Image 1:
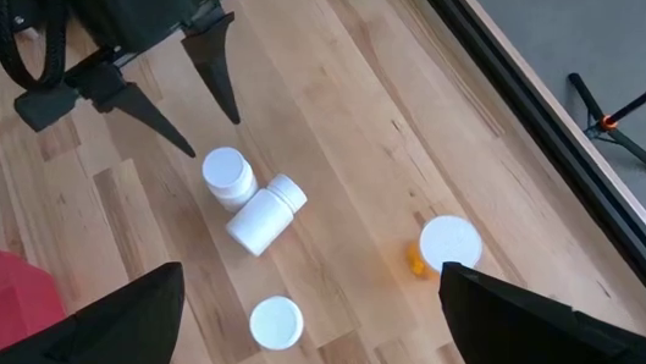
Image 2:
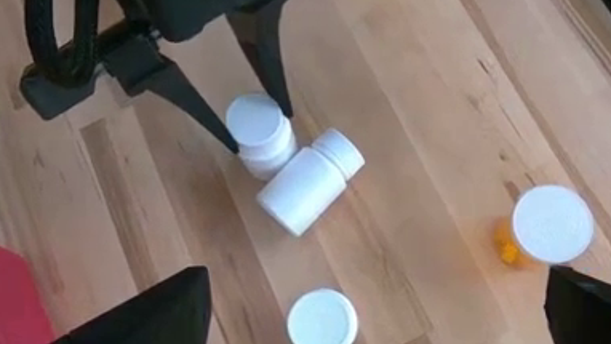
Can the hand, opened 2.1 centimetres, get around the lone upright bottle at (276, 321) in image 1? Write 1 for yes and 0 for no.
0
